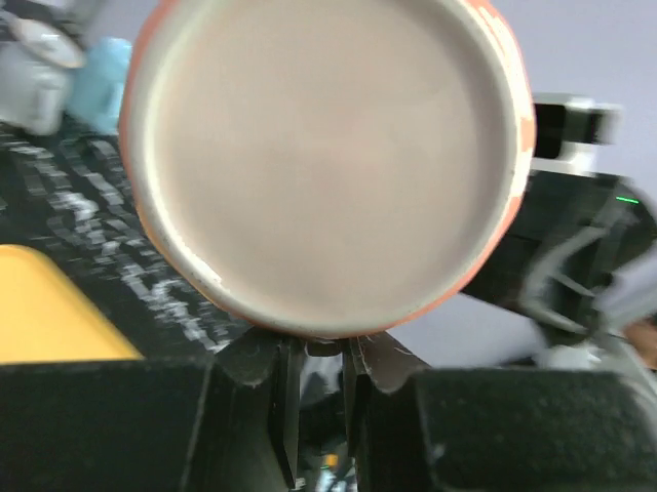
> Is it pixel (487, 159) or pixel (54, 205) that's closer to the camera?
pixel (487, 159)
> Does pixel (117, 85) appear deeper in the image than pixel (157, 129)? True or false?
true
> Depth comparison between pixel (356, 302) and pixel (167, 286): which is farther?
pixel (167, 286)
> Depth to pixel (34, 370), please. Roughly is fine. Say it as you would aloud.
three centimetres
